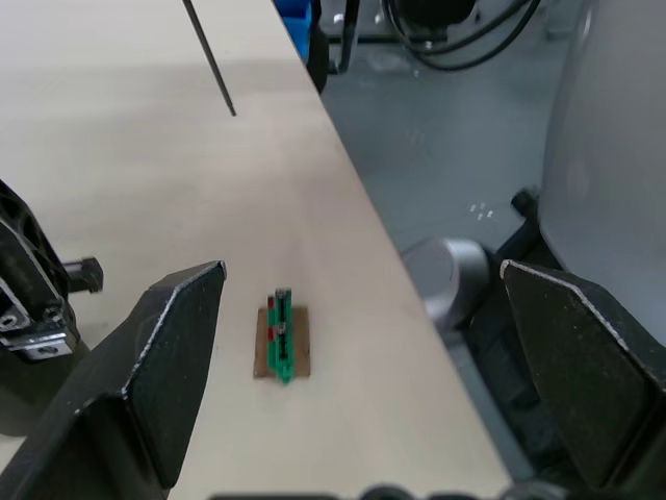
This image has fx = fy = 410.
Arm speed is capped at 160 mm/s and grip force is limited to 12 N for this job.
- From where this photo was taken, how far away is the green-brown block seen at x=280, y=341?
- 208 millimeters
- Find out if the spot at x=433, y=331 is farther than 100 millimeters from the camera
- yep
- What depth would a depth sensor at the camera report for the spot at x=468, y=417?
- 197 millimeters
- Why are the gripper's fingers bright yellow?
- They aren't yellow; they're black.
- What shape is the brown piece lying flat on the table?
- Roughly rectangular
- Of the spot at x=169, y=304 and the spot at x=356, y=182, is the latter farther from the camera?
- yep
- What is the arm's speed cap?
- The arm's speed is capped at 160 mm/s.
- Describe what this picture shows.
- Two black gripper fingers are held over a pale table with a small green and brown object on it, and a grey floor with cables and other equipment lies beyond the table's edge.
